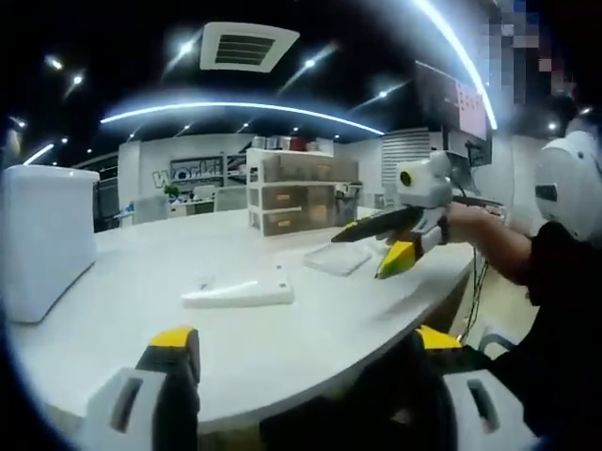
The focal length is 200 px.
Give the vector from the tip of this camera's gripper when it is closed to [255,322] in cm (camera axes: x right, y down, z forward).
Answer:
(-5.1, 4.1, 7.3)

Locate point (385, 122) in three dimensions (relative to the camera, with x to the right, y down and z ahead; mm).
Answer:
(2020, -2914, 4056)

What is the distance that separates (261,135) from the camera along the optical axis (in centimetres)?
518.4

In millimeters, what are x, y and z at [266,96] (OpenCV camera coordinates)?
(-722, -2706, 3005)

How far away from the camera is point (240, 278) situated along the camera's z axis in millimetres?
273

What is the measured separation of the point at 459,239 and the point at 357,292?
17.7 cm

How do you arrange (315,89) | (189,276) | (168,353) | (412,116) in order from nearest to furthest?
(168,353), (189,276), (315,89), (412,116)

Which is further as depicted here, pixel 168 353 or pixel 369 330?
pixel 369 330

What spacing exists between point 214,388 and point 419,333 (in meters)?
0.150

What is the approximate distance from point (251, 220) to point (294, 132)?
555.5cm

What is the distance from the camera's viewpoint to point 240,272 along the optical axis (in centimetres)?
29.1

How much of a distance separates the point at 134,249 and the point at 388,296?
650mm

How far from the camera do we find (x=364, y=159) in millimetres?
5224

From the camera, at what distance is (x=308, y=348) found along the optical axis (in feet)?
0.534

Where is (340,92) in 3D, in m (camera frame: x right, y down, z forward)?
(0.660, -2.727, 2.917)

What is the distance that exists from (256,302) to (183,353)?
16.2 cm

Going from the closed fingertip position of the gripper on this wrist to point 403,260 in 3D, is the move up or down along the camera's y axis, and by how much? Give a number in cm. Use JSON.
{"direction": "up", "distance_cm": 2.8}

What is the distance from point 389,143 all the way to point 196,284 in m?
5.683

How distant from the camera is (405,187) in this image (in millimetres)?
243

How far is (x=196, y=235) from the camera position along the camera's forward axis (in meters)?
0.580

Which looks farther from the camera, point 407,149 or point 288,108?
point 407,149

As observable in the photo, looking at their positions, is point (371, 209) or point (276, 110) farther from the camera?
point (276, 110)

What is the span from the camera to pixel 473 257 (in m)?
0.350

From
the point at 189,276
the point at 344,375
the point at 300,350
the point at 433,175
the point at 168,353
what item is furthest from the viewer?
the point at 189,276

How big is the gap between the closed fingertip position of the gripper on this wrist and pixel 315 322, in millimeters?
86

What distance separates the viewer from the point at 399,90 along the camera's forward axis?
253.3 cm

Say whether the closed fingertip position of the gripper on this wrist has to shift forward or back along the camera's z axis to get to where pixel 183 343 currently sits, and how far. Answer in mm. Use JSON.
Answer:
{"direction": "back", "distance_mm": 50}
